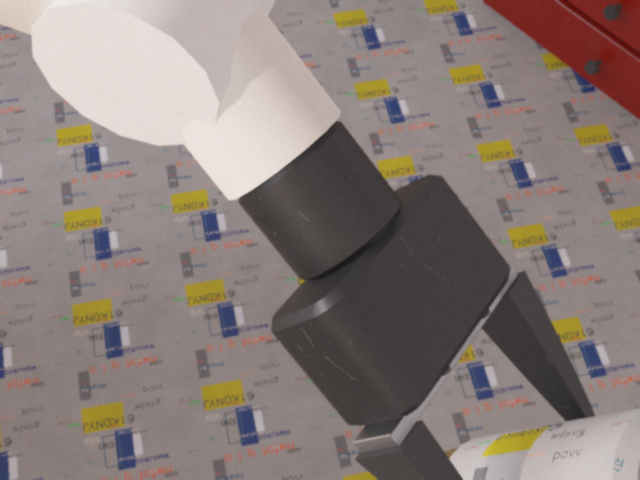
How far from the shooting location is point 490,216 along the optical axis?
5.593ft

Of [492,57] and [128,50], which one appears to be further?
[492,57]

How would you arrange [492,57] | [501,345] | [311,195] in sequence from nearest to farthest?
[311,195] → [501,345] → [492,57]

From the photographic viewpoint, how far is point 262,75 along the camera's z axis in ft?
1.151

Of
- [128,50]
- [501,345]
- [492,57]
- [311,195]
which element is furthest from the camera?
[492,57]

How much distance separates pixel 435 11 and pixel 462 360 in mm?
745

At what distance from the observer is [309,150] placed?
0.359 meters

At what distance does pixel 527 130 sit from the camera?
1.804m

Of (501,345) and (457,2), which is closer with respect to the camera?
(501,345)

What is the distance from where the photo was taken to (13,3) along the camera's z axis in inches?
13.00

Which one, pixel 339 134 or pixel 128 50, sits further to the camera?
pixel 339 134

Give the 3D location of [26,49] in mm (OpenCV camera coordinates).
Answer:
(-552, -358, 1895)

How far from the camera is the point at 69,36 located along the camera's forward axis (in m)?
0.337

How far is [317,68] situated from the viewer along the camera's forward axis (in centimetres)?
187.7

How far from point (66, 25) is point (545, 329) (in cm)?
22.8

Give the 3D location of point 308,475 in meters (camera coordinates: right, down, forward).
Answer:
(-0.017, 0.342, 1.462)

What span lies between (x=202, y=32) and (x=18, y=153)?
1.518 m

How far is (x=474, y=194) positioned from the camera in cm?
172.8

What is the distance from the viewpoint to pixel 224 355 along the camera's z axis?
1.562 meters

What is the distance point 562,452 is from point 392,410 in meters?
0.074

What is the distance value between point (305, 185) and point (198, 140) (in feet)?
0.137

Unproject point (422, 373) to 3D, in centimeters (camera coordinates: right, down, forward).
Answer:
(3.7, 4.8, 36.1)

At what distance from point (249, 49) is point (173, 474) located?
119.8 centimetres
